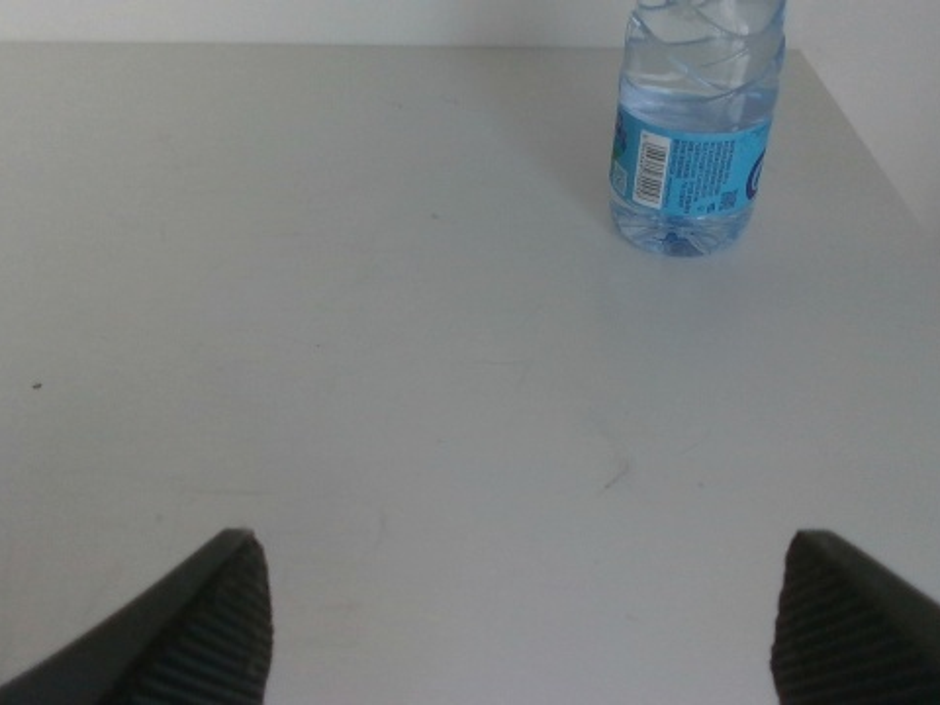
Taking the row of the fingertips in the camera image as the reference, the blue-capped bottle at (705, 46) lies above it.
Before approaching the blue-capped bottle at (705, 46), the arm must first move 78 millimetres to the right and 62 millimetres up.
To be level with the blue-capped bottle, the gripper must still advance 259 millimetres.
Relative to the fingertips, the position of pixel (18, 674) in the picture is lower.
